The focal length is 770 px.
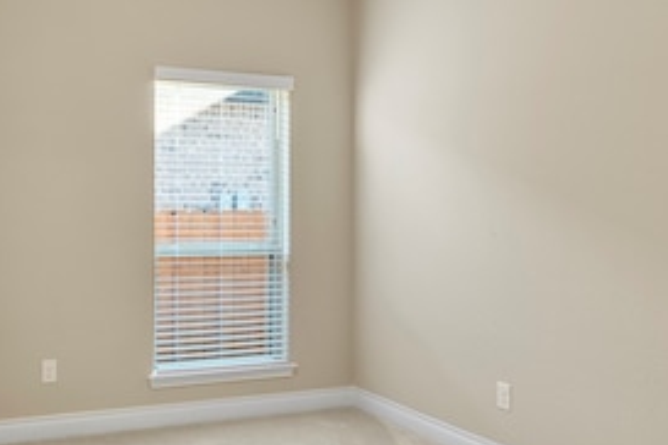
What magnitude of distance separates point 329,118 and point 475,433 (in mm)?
2003

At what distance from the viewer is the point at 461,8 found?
4.04 meters

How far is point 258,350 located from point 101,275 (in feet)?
3.65

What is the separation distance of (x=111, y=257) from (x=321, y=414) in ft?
5.21

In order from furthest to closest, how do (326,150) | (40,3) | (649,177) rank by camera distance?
(326,150) → (40,3) → (649,177)

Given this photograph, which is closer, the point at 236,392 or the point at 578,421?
the point at 578,421

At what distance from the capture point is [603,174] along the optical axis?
11.1 feet

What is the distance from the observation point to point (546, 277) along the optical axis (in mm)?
3625

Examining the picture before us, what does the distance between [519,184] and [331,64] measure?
1.59 meters

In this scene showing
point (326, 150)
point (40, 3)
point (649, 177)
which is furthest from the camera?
point (326, 150)

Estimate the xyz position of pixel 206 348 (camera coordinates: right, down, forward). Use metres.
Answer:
(-0.76, 0.74, 4.48)

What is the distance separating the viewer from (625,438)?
333 centimetres

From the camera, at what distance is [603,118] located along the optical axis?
3377 millimetres

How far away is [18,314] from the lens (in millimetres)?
3812

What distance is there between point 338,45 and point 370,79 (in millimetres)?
335

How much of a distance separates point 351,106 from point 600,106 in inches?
71.0

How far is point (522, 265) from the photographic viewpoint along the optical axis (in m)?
3.74

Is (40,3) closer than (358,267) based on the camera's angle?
Yes

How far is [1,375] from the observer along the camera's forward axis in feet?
12.3

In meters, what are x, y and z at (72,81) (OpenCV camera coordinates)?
(-1.42, -0.76, 3.95)

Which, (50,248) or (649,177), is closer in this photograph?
(649,177)

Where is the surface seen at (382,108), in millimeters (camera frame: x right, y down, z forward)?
(256, -669, 4610)

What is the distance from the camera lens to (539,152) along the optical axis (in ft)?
12.0
